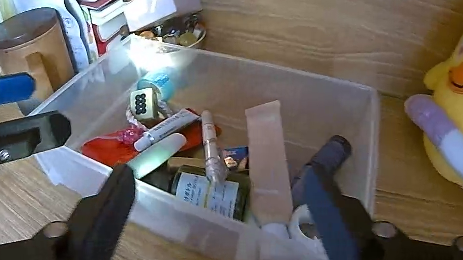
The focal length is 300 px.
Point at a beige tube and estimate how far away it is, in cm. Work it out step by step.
Pixel: (267, 155)
Endpoints: (248, 164), (287, 161)
Span in the image = sqrt((287 - 248)**2 + (164 - 161)**2) = 39 px
Actual span ~ 3.1 cm
Depth = focal length * actual span / span in the image = 300 * 3.1 / 39 = 23.8 cm
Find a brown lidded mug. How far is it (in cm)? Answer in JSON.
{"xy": [35, 48], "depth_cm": 27.5}
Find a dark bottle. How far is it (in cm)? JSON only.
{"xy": [211, 189], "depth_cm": 19.9}
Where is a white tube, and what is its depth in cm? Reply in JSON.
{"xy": [164, 129], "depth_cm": 26.8}
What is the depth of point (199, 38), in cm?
35.9
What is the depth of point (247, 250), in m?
0.164
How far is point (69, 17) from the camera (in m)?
0.318
